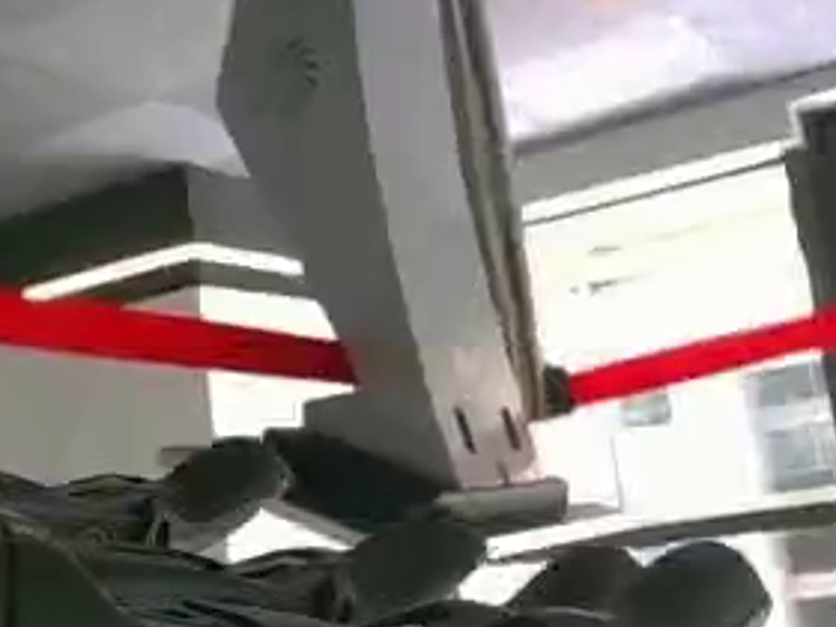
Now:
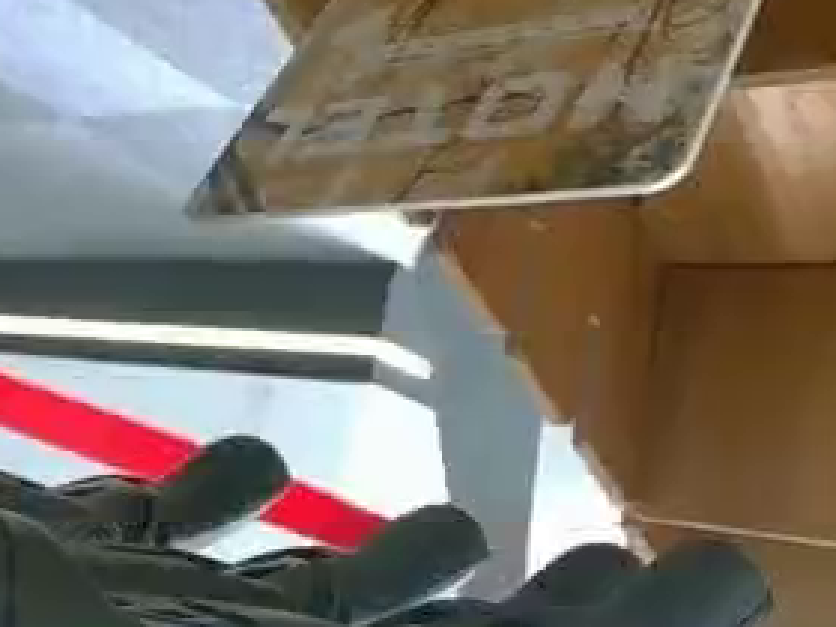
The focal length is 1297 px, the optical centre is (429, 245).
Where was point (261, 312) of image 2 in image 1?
[72, 252]
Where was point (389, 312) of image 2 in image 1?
[194, 213]
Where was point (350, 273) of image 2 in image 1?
[147, 187]
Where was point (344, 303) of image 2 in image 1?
[151, 217]
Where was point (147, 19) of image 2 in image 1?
out of view
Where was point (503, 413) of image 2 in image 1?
[347, 207]
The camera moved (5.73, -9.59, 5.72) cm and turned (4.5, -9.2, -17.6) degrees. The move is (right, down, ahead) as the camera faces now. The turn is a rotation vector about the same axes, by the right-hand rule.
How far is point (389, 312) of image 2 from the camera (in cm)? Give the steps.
Match in image 1: (194, 213)
Lens distortion: small
Without the rotation = (194, 213) rotated by (-4.5, 9.2, 17.6) degrees = (407, 276)
Shift in y = 276 - 312 = -36 px
Pixels from centre = 276 - 245 = 31 px
Depth = (focal length * move down - pixels from centre * move ahead) / shift = (1297 * (-9.59) - 31 * 5.72) / (-36) = (-12438.23 - 177.32) / (-36) = -12615.55 / (-36) = 350.4 cm
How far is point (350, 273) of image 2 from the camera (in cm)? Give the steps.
Match in image 1: (147, 187)
Lens distortion: small
Without the rotation = (147, 187) rotated by (-4.5, 9.2, 17.6) degrees = (371, 238)
Shift in y = 238 - 273 = -35 px
Pixels from centre = 238 - 245 = -7 px
Depth = (focal length * move down - pixels from centre * move ahead) / shift = (1297 * (-9.59) - (-7) * 5.72) / (-35) = (-12438.23 - (-40.04)) / (-35) = -12398.19 / (-35) = 354.2 cm
